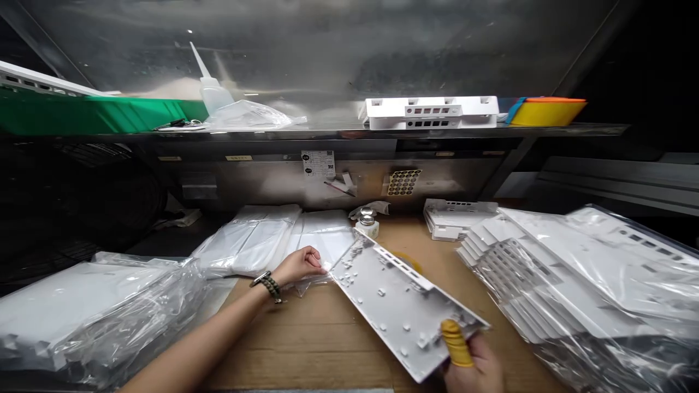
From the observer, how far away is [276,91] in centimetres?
40.4

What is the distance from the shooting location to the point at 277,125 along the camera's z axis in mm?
334

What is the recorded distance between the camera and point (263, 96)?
0.41 m

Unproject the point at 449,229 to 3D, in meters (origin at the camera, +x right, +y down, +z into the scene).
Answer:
(0.298, 0.123, 0.496)

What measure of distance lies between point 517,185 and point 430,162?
0.43 meters

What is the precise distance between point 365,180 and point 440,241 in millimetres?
338

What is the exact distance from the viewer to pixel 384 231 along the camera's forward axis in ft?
1.83

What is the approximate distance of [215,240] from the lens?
0.47 m

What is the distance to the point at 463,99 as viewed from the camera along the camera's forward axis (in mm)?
292

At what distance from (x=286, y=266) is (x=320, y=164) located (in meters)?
0.37

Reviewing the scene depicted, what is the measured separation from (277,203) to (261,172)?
0.18 m

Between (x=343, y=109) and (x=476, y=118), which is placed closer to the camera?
(x=476, y=118)

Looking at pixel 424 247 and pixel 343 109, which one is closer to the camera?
pixel 343 109

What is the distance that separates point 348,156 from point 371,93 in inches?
16.44

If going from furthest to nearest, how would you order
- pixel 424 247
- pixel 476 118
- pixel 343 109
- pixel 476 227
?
pixel 424 247 > pixel 343 109 > pixel 476 227 > pixel 476 118

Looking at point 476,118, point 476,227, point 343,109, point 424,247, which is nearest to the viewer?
point 476,118

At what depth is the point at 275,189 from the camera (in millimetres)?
669

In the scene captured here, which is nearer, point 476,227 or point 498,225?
point 498,225

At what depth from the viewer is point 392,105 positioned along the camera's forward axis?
0.29 metres

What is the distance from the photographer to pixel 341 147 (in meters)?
0.82

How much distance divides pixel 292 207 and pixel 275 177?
215 millimetres

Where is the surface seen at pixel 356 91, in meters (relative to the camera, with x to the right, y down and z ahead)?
(0.023, -0.329, 0.400)

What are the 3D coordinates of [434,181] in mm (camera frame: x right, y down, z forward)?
(297, -76, 579)
